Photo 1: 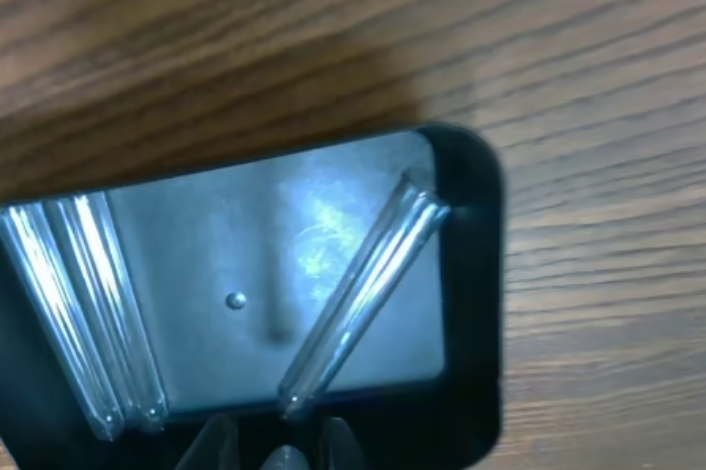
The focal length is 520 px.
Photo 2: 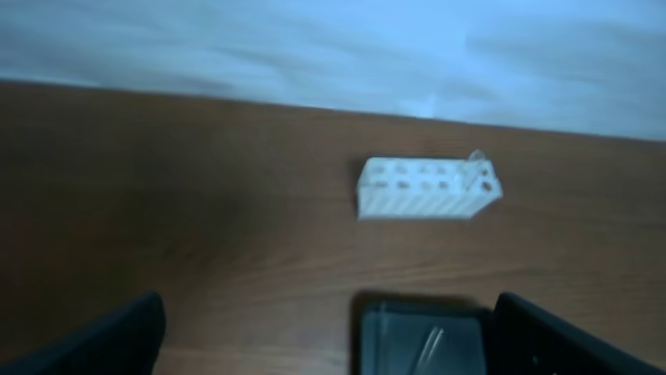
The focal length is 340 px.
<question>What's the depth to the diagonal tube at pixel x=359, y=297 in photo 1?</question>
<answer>The diagonal tube at pixel x=359, y=297 in photo 1 appears at a camera distance of 20.2 centimetres.</answer>
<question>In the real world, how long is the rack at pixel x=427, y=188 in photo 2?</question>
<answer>The length of the rack at pixel x=427, y=188 in photo 2 is about 19.7 centimetres.</answer>
